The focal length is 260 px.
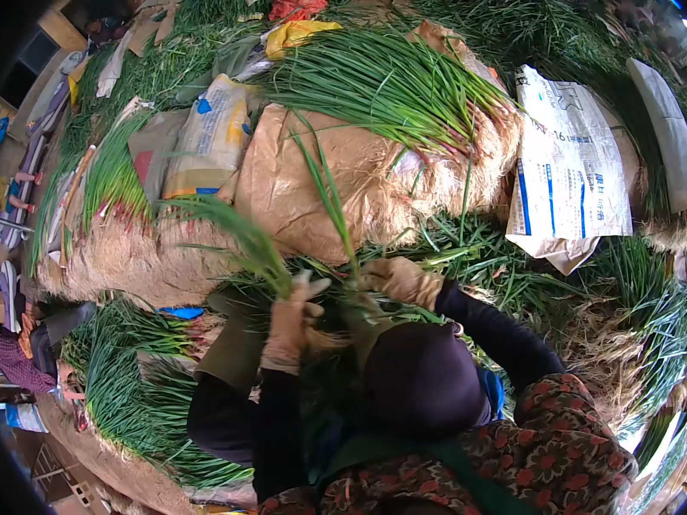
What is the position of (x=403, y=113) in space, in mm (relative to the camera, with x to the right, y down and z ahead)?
(121, -306, 488)

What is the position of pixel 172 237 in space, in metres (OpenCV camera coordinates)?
(-0.426, -0.050, 0.554)

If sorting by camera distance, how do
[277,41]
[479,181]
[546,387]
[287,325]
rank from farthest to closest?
[277,41] → [479,181] → [287,325] → [546,387]

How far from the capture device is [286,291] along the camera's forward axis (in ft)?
1.506

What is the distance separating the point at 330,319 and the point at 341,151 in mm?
399

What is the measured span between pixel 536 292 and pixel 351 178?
0.589m

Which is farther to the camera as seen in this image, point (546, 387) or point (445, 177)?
point (445, 177)

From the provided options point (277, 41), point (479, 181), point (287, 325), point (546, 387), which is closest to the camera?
point (546, 387)

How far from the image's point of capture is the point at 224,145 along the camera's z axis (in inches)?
23.17

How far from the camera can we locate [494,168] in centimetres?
47.8

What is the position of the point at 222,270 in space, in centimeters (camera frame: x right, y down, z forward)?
(-31.4, 3.2, 63.2)

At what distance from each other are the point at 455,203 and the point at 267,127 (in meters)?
0.489

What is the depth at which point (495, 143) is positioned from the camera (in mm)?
460

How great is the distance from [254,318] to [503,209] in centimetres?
71.5

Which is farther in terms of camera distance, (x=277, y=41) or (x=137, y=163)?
(x=277, y=41)

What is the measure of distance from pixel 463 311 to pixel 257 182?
50.1 centimetres

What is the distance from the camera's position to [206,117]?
0.582 m

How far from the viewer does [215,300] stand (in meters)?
0.742

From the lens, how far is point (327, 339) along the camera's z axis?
0.437m

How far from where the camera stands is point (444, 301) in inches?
13.99

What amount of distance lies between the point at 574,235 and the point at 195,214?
0.995m

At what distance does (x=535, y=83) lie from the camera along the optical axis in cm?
51.9

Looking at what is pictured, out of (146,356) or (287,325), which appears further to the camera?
(146,356)
